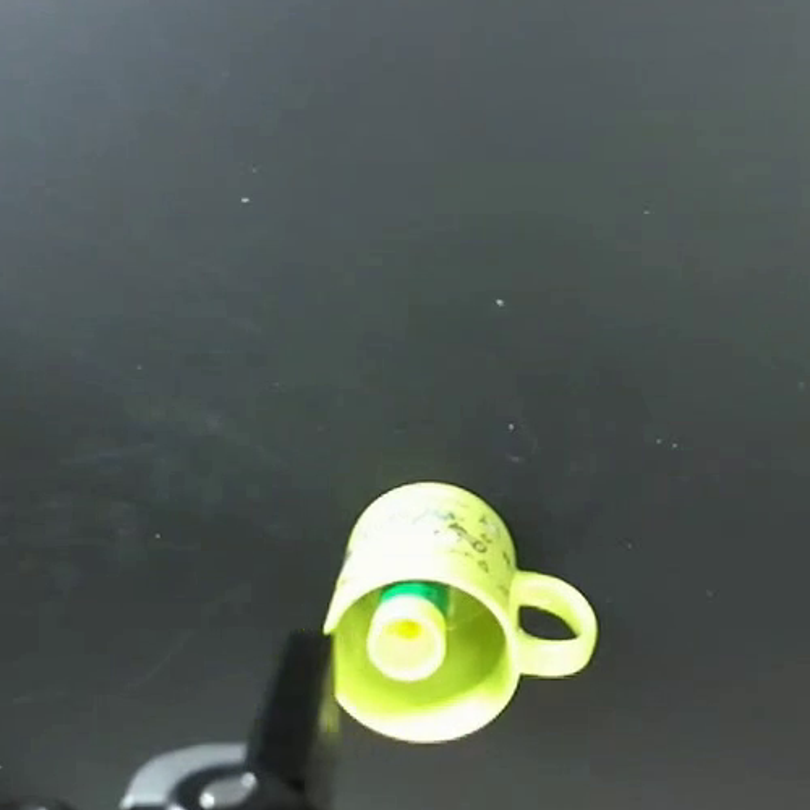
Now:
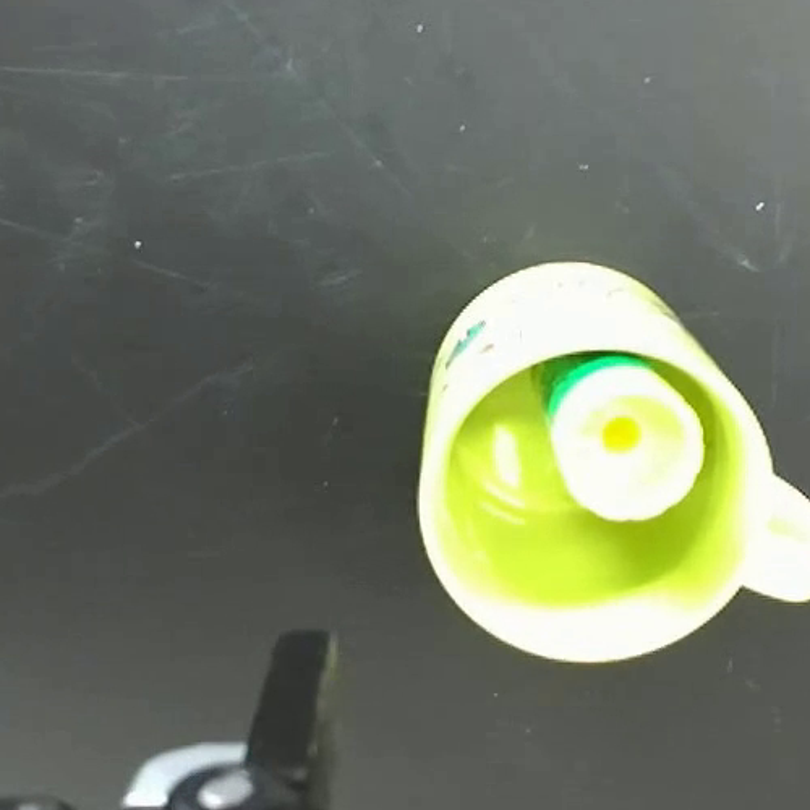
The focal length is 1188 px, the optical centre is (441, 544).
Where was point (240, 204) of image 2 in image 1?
[208, 500]
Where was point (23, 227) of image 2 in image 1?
[92, 542]
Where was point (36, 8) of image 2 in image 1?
[66, 429]
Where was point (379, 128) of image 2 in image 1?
[274, 441]
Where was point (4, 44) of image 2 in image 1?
[54, 451]
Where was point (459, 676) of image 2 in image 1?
hidden
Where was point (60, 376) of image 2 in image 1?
[136, 617]
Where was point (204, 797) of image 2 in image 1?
on the gripper
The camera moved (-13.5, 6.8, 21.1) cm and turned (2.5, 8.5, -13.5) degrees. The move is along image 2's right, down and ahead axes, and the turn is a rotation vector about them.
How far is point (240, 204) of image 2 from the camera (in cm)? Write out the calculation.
In image 1: (208, 500)
Lens distortion: small
Corrected for the turn = (208, 500) rotated by (-2.5, -8.5, 13.5) degrees = (32, 474)
Disparity in y = 474 - 204 = 270 px
Pixels from centre = 474 - 544 = -70 px
Depth = (focal length · move down - pixels from centre · move ahead) / disparity = (1188 · 6.8 - (-70) · 21.1) / 270 = (8078.4 - (-1477)) / 270 = 9555.4 / 270 = 35.4 cm
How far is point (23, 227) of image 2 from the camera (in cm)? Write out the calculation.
In image 1: (92, 542)
Lens distortion: small
Corrected for the turn = (92, 542) rotated by (-2.5, -8.5, 13.5) degrees = (-103, 487)
Disparity in y = 487 - 227 = 260 px
Pixels from centre = 487 - 544 = -57 px
Depth = (focal length · move down - pixels from centre · move ahead) / disparity = (1188 · 6.8 - (-57) · 21.1) / 260 = (8078.4 - (-1202.7)) / 260 = 9281.1 / 260 = 35.7 cm
